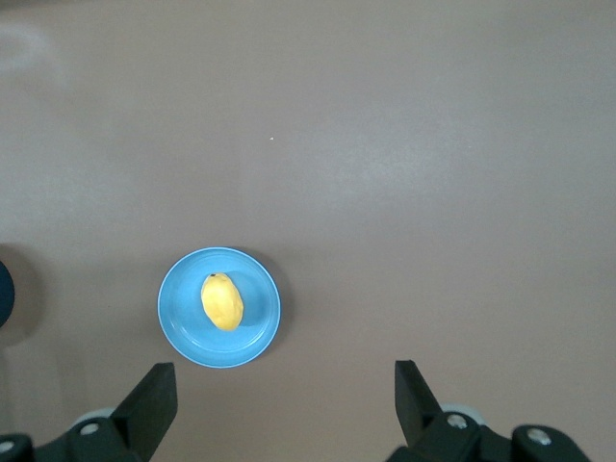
State the lateral offset of the oval yellow potato at (223, 305) with respect to the gripper tips. (in cm) Number only. Count right as positive.

-11.2

Project the fingertip-to-oval yellow potato at (223, 305) vector onto the approach axis: how long is it, in cm? Number only.

37.4

